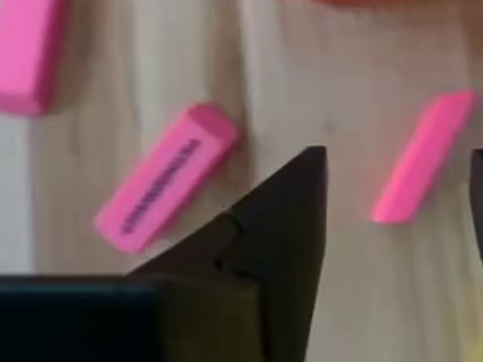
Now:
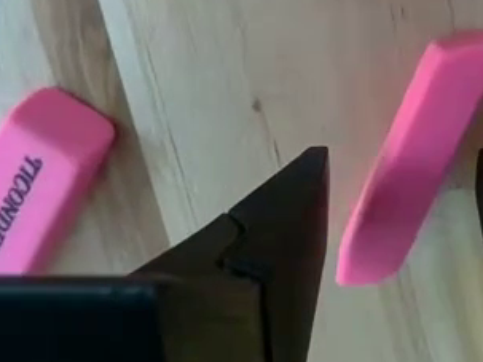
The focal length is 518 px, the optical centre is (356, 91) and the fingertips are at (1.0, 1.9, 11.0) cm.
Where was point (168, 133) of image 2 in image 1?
[270, 137]
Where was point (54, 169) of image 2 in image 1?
[207, 148]
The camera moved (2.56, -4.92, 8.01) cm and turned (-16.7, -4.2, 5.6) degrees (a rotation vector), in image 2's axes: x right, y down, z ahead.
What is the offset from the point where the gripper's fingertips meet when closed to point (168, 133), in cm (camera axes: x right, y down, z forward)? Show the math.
Match in image 1: (270, 137)
Lens distortion: small
Corrected for the turn = (270, 137) rotated by (16.7, 4.2, -5.6) degrees = (305, -9)
Parallax in y = -9 - 133 = -142 px
Pixels from centre = -9 - 91 = -100 px
Depth = (focal length * move down - pixels from centre * move ahead) / parallax = (518 * (-4.92) - (-100) * 8.01) / (-142) = (-2548.56 - (-801)) / (-142) = -1747.56 / (-142) = 12.3 cm
Right of the camera = (x - centre x) * depth / focal length = (168 - 356) * 12.3 / 518 = -4.5 cm
Down from the camera = (y - centre y) * depth / focal length = (133 - 91) * 12.3 / 518 = 1.0 cm
From the fingertips = (right, down, depth) - fingertips = (-4.5, 1.0, 12.3) - (1.0, 1.9, 11.0) = (-5.5, -0.9, 1.3) cm
Is that point where the fingertips would close? no
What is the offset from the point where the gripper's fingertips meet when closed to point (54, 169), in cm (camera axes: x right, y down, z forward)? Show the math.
Match in image 1: (207, 148)
Lens distortion: small
Corrected for the turn = (207, 148) rotated by (16.7, 4.2, -5.6) degrees = (245, 9)
Parallax in x = 245 - 54 = 191 px
Pixels from centre = 245 - 356 = -111 px
Depth = (focal length * move right - pixels from centre * move ahead) / parallax = (518 * 2.56 - (-111) * 8.01) / 191 = (1326.08 - (-889.11)) / 191 = 2215.19 / 191 = 11.6 cm
Right of the camera = (x - centre x) * depth / focal length = (54 - 356) * 11.6 / 518 = -6.8 cm
Down from the camera = (y - centre y) * depth / focal length = (169 - 91) * 11.6 / 518 = 1.7 cm
From the fingertips = (right, down, depth) - fingertips = (-6.8, 1.7, 11.6) - (1.0, 1.9, 11.0) = (-7.8, -0.2, 0.6) cm
Is that point where the fingertips would close? no
